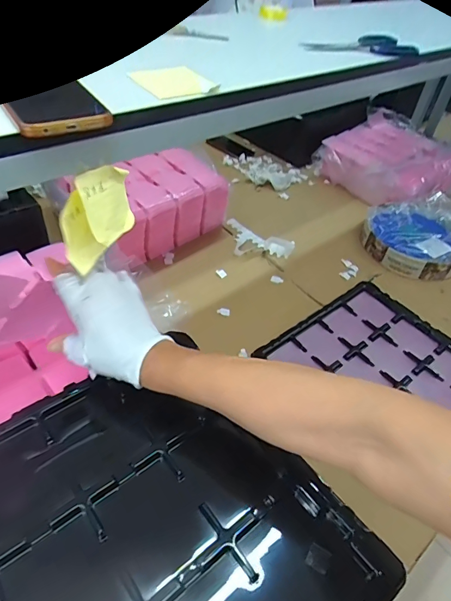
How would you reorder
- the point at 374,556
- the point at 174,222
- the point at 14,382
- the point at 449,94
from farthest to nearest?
the point at 449,94 > the point at 174,222 > the point at 14,382 > the point at 374,556

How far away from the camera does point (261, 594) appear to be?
335 millimetres

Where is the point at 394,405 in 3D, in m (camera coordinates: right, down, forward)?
(0.120, 0.075, 0.293)

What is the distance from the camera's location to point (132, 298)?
0.44m

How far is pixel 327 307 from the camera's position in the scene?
34.09 inches

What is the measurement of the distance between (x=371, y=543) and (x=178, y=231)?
0.70 m

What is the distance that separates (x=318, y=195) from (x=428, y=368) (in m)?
0.53

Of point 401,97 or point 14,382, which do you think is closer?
point 14,382

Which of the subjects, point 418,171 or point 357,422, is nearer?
point 357,422

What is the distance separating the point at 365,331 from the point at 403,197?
0.40 m

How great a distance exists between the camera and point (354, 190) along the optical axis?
42.22 inches

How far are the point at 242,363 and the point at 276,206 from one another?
0.81 metres

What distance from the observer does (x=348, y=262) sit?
0.95 metres

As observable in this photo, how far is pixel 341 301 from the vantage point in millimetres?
865

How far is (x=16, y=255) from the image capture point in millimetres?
693

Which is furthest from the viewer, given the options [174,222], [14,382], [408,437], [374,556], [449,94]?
[449,94]

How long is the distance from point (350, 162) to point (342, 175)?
4.7cm

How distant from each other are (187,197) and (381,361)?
1.677 ft

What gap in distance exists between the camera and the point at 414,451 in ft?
0.87

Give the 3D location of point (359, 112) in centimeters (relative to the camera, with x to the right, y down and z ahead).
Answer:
(33.9, -47.4, 104.0)

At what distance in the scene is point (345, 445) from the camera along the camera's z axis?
0.991 feet

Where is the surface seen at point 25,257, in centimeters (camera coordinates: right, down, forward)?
(-33.9, -7.2, 69.7)

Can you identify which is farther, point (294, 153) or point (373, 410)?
point (294, 153)
